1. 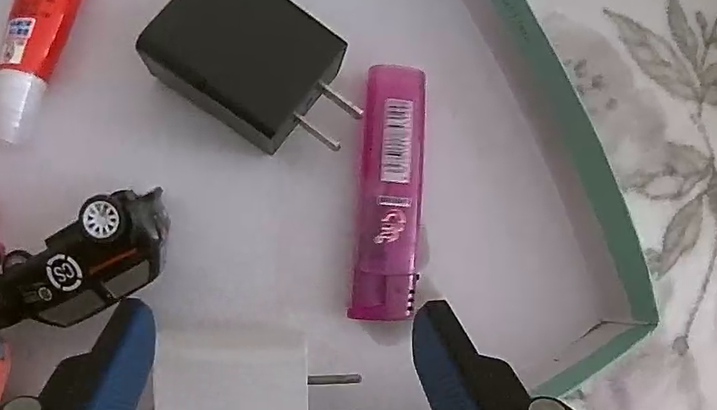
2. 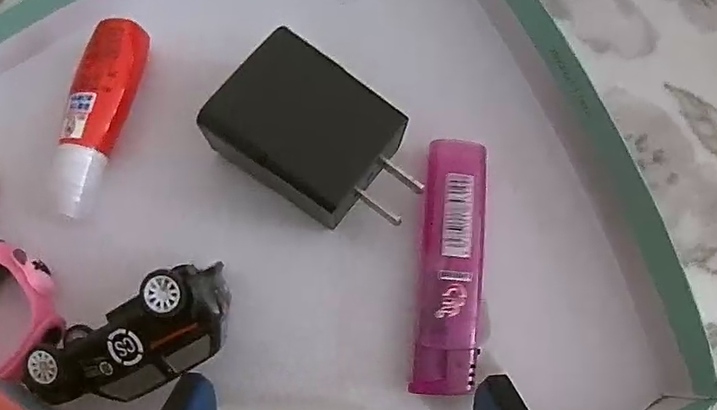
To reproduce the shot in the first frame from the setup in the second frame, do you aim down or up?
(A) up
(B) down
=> B
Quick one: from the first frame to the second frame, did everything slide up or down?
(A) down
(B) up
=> A
